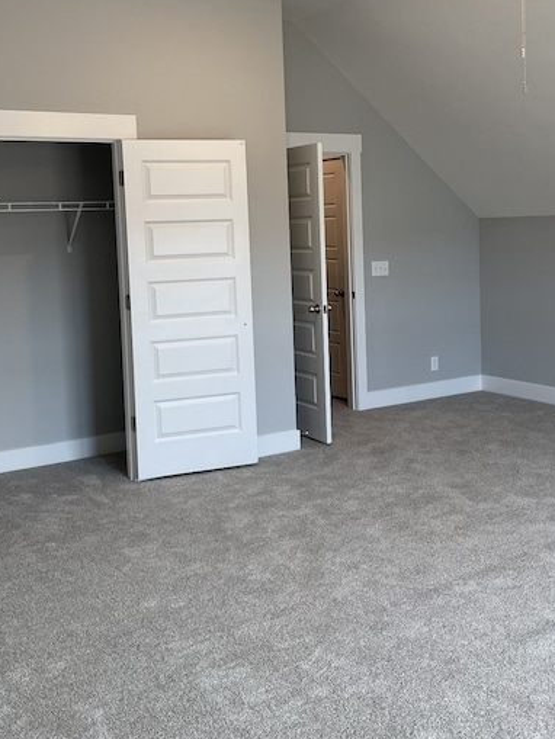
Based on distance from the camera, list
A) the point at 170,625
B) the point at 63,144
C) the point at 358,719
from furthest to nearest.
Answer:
the point at 63,144, the point at 170,625, the point at 358,719

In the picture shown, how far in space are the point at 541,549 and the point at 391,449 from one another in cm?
203

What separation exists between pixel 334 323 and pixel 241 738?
201 inches

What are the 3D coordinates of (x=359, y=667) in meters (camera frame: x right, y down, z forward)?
(0.29, 1.03, 3.18)

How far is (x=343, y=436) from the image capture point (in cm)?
656

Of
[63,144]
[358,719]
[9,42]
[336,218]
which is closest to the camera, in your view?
[358,719]

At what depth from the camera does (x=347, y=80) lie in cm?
701

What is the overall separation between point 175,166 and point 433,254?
10.1 feet

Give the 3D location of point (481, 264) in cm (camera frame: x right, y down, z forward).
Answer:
(183, -94, 788)

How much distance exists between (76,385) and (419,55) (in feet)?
10.9

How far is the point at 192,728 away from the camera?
287 centimetres

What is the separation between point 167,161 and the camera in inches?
208

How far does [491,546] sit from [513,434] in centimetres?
225

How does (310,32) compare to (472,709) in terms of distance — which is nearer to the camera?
(472,709)

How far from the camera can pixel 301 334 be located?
642cm

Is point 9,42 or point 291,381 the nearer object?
point 9,42

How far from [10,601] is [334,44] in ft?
15.6

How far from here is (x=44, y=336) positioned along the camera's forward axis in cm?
591

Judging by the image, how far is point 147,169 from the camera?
5.27m

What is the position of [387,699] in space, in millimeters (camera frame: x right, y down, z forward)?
(358, 1065, 2968)

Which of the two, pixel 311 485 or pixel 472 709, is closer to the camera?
pixel 472 709

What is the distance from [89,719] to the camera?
9.67ft

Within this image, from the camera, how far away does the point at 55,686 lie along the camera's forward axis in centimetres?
316
